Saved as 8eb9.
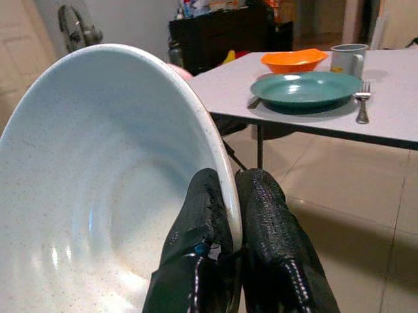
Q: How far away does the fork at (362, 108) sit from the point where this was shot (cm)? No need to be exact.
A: 53 centimeters
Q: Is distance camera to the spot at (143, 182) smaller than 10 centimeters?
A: no
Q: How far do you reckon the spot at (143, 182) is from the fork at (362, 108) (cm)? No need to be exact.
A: 53 centimeters
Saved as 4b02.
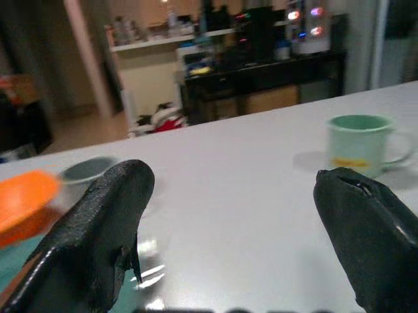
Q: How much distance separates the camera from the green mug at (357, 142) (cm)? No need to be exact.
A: 35 centimeters
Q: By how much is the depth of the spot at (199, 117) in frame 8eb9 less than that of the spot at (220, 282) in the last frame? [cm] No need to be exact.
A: 18 centimeters
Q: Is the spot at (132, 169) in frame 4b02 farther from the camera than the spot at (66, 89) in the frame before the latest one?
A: no
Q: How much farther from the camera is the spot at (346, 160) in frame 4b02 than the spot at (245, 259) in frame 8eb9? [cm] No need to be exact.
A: 30 centimeters
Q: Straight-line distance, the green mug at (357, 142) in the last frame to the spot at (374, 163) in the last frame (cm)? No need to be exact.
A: 4 centimeters
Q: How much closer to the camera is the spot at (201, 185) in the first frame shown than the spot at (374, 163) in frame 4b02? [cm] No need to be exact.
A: 28 centimeters
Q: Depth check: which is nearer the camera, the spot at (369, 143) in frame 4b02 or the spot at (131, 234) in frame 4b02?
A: the spot at (131, 234) in frame 4b02
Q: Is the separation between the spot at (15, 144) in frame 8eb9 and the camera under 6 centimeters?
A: no
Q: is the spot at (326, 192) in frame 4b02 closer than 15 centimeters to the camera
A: yes
